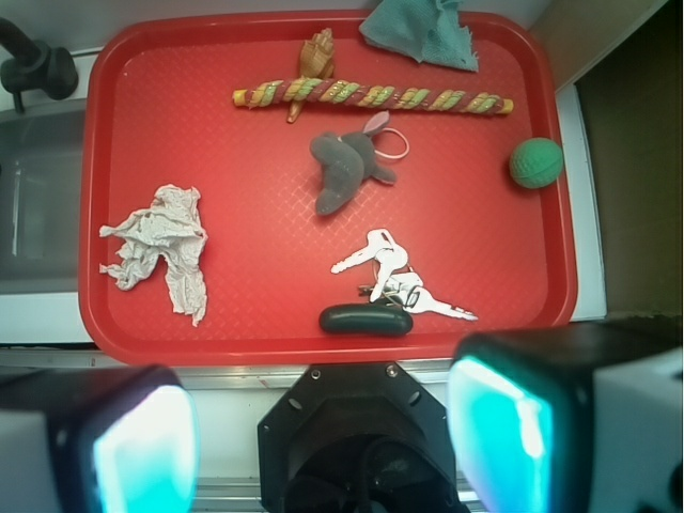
What's the camera's distance to the dimpled red tray near column 213, row 321?
a: 297 millimeters b: 498 millimeters c: 177 millimeters
Answer: a
I want to know how far the spot at column 339, row 325 is from the camera.
a: 279 millimeters b: 1269 millimeters c: 2703 millimeters d: 595 millimeters
Answer: a
Distance of the spot at column 289, row 121 from the lens?
a: 311 millimeters b: 163 millimeters
Answer: a
how far away is the spot at column 425, row 126 from the camera in this shot
a: 76 millimeters b: 154 millimeters c: 633 millimeters d: 313 millimeters
Answer: d
From the camera, how far is the spot at column 432, row 63?
a: 174 millimeters b: 1044 millimeters c: 574 millimeters d: 316 millimeters
Answer: d
How far does the spot at column 622, row 119 lie from the point of view of this shot?
a: 592 millimeters b: 280 millimeters
Answer: b
Estimate the distance from the camera to the spot at column 93, row 106.
a: 102 millimeters b: 175 millimeters c: 301 millimeters
Answer: c
Please tell me the depth of the spot at column 204, row 195 as seen from the camera.
a: 307 millimeters b: 503 millimeters
Answer: a
